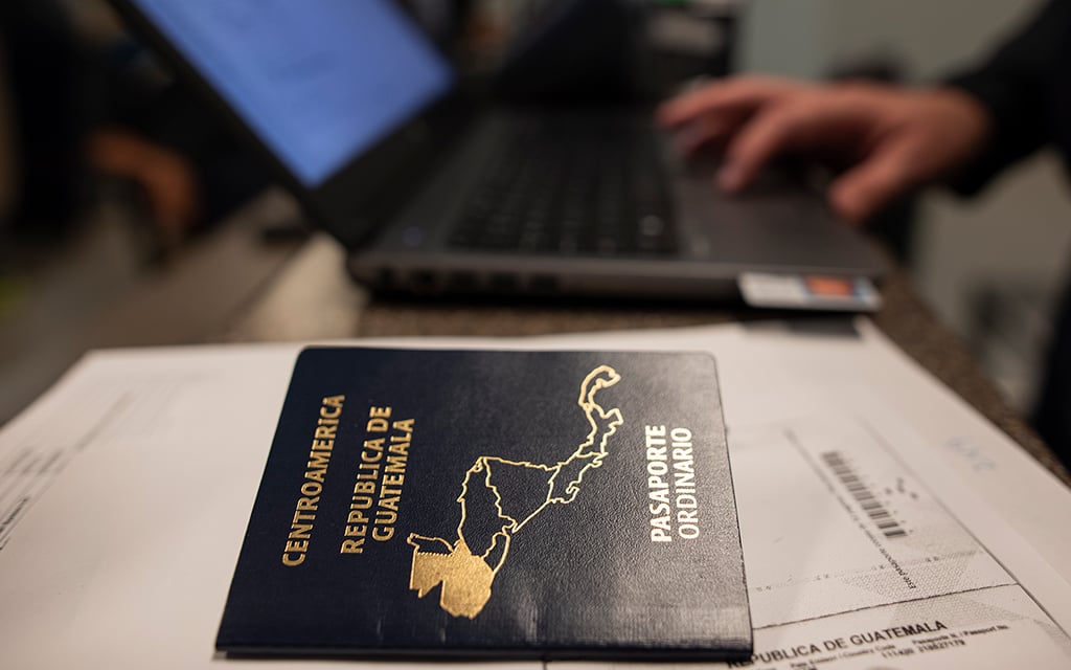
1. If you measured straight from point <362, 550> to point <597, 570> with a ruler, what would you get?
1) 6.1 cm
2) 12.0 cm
1) 6.1 cm
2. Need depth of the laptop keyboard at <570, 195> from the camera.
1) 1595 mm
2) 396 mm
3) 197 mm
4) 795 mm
2) 396 mm
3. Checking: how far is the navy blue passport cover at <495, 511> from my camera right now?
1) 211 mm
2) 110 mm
1) 211 mm
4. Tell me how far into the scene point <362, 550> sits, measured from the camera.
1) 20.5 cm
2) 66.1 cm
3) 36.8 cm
1) 20.5 cm
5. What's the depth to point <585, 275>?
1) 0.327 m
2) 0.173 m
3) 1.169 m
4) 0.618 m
1) 0.327 m
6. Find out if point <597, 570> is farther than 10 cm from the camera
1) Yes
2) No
1) Yes
